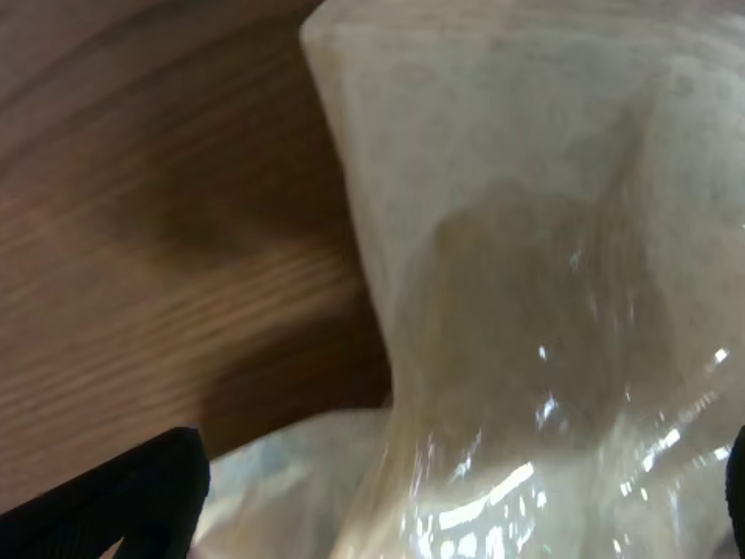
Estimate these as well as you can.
**I need the approach-axis distance from the fingertips to the crumpled bag at <596, 266>.**
About 55 millimeters along the axis.

**What's the left-right and up-down distance between where the gripper is pointing and the crumpled bag at <596, 266>?**
You'd go 42 millimeters right and 15 millimeters up.

